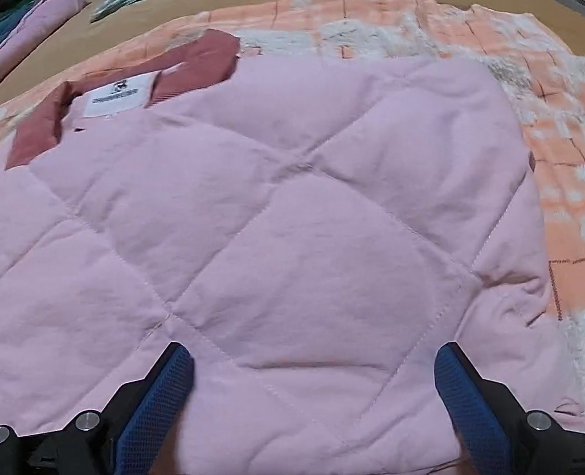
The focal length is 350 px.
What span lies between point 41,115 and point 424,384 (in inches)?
14.25

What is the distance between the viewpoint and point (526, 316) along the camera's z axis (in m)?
0.100

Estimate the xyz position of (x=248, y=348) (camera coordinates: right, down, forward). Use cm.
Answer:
(-1.4, 3.4, 10.5)

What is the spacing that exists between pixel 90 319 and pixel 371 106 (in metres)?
0.142

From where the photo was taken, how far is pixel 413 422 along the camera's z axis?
8.9 centimetres

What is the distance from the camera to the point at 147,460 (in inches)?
2.76

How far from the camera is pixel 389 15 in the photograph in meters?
0.307

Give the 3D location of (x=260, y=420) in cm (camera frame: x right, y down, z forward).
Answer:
(-1.0, 5.4, 9.3)

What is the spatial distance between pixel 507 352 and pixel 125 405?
0.116 m

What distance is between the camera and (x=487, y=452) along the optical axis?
0.062 m

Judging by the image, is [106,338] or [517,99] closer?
[106,338]

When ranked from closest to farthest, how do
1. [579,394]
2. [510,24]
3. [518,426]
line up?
[518,426] < [579,394] < [510,24]

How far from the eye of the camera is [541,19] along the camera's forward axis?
34.2 centimetres

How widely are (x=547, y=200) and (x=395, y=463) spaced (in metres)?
0.162

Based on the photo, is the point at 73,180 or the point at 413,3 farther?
the point at 413,3

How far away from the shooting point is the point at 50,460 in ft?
0.175

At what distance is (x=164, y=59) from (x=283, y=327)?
0.295 meters

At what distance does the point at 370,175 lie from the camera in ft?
0.397

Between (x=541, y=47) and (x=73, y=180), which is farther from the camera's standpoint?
(x=541, y=47)

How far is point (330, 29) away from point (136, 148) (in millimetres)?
250

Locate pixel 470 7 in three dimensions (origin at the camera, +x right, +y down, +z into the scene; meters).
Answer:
(0.233, -0.320, 0.354)

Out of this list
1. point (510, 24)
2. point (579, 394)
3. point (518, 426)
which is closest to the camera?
point (518, 426)

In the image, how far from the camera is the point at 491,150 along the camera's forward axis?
0.116 metres
